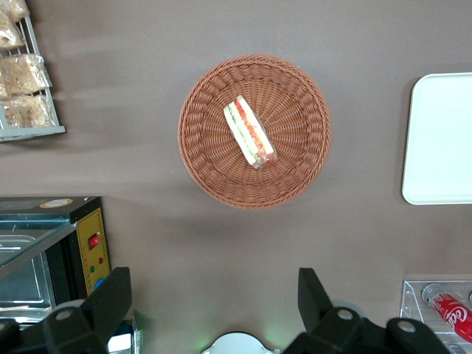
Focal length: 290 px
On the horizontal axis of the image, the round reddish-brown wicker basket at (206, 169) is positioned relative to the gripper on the left.
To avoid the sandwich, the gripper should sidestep left.
